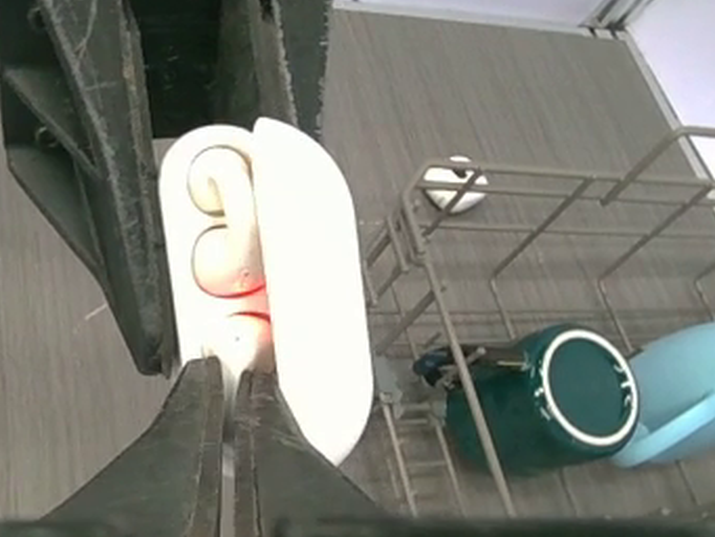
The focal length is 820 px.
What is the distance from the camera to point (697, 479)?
2.089 ft

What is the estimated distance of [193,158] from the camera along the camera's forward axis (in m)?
0.149

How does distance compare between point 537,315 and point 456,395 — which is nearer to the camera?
point 456,395

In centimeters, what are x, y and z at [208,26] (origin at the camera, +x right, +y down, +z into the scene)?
(-3.6, -5.8, 19.4)

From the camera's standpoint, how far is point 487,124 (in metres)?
0.777

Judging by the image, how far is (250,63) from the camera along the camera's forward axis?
0.564 feet

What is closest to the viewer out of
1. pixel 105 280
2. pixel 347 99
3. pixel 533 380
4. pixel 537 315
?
pixel 105 280

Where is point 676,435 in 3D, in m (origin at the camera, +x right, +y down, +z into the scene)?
(0.199, 0.105, 0.545)

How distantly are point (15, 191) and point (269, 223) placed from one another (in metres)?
0.465

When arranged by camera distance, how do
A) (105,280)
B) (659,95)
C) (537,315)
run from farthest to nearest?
(659,95) > (537,315) > (105,280)

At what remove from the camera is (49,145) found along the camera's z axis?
0.188m

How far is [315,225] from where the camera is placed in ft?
0.478

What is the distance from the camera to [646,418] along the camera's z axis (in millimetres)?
575

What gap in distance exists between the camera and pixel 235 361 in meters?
0.142

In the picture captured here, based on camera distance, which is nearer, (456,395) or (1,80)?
(1,80)

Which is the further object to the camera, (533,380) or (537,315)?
(537,315)

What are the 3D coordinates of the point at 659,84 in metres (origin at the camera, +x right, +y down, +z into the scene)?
(0.328, -0.202, 0.960)

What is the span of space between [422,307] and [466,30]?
0.465 m

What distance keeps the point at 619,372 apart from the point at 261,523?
1.527 feet

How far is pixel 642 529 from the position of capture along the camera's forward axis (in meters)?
0.036

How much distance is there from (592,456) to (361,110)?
1.194ft

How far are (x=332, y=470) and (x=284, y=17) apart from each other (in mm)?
99

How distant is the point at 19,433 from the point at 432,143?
430mm
